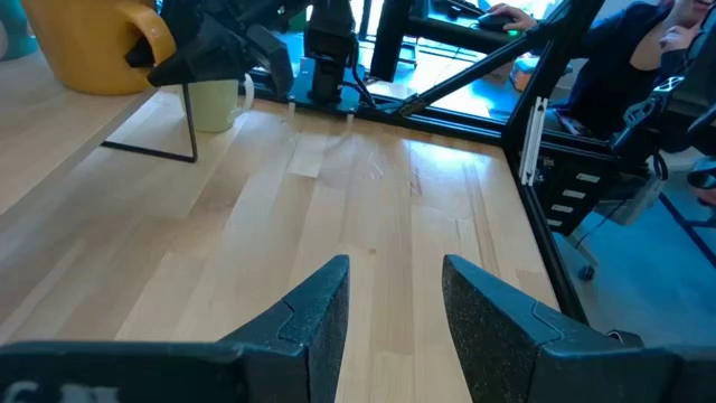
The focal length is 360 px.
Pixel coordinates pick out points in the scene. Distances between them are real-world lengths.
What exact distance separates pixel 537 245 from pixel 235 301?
42.5cm

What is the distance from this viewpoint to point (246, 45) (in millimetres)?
327

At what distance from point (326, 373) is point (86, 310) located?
1.251 feet

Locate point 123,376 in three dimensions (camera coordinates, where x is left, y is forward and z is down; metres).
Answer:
(0.024, 0.036, 0.017)

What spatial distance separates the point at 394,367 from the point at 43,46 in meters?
0.431

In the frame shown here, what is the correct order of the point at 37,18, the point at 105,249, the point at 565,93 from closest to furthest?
the point at 37,18, the point at 105,249, the point at 565,93

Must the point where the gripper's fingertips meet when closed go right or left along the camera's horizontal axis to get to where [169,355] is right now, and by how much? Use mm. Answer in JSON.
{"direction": "left", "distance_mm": 29}

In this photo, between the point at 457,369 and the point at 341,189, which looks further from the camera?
the point at 341,189

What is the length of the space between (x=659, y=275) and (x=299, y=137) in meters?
2.013

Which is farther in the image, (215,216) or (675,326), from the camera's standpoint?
(675,326)

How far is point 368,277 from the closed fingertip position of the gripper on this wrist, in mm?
330

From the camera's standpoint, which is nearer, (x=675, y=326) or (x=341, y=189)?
(x=341, y=189)

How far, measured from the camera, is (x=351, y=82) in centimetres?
69.5

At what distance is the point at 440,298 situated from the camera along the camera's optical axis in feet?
1.409

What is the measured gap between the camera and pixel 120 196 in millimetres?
452

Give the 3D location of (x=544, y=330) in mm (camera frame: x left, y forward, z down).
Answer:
(-32, 62, 22)

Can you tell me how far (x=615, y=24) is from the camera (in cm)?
120.2

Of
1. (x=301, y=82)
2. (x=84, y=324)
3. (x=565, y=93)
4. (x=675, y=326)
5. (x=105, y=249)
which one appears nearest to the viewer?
(x=84, y=324)

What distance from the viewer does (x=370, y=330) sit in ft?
1.261

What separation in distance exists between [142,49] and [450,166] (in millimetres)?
473

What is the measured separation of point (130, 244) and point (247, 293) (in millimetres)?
149

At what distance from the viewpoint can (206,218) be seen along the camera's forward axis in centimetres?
45.2

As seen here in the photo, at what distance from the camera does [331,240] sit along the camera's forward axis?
1.522 ft

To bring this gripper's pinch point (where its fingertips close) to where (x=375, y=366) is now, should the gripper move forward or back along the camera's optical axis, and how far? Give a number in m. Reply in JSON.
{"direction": "forward", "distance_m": 0.248}

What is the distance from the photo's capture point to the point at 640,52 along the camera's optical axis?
44.71 inches

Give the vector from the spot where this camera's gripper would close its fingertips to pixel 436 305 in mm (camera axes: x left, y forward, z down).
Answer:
(-78, 313, 98)

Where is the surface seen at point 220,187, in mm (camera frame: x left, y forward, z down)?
(192, 495, -24)
